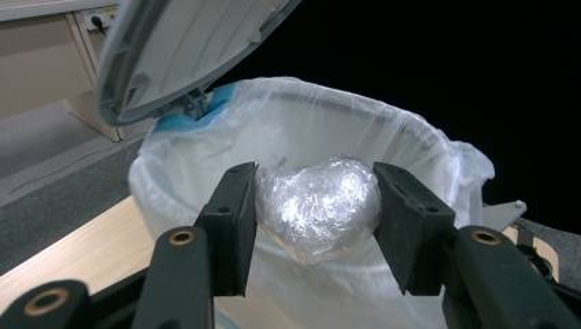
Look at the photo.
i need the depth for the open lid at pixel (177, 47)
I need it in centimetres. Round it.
18 centimetres

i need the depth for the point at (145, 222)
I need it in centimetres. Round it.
18 centimetres

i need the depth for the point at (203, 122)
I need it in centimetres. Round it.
23 centimetres

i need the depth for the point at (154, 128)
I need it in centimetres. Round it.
21 centimetres

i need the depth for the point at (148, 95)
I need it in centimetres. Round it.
19 centimetres

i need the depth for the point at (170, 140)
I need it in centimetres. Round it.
21 centimetres

